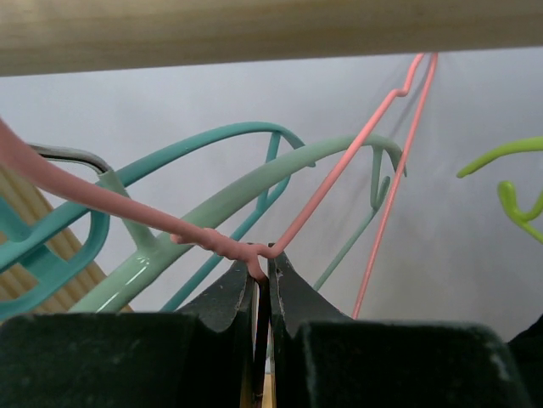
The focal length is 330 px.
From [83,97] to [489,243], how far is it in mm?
418

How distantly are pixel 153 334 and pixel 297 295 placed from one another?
0.061 meters

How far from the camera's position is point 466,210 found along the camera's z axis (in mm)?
312

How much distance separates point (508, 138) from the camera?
0.262 metres

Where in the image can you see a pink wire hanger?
(330, 180)

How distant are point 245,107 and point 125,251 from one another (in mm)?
274

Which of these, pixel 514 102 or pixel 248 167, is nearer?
pixel 514 102

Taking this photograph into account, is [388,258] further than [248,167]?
Yes

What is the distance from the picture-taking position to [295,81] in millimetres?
263

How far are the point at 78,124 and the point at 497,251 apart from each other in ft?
1.445

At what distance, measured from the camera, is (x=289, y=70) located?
259 millimetres

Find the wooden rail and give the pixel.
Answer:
(254, 25)

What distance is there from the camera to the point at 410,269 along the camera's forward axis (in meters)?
0.374

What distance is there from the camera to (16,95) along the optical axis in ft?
1.032

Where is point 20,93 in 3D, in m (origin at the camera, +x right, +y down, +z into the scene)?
(-0.238, -0.108, 0.311)

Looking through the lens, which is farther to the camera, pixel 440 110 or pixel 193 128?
pixel 193 128

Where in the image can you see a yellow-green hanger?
(507, 192)

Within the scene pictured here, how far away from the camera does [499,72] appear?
0.233 m

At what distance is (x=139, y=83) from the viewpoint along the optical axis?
0.286 metres

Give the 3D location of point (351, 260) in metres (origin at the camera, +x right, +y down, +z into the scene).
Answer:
(0.092, 0.061, 0.381)
